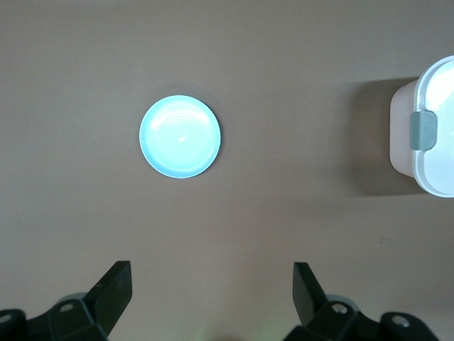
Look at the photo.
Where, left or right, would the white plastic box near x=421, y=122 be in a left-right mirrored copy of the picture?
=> Left.
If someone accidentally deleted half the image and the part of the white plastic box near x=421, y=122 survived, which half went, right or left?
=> Left.
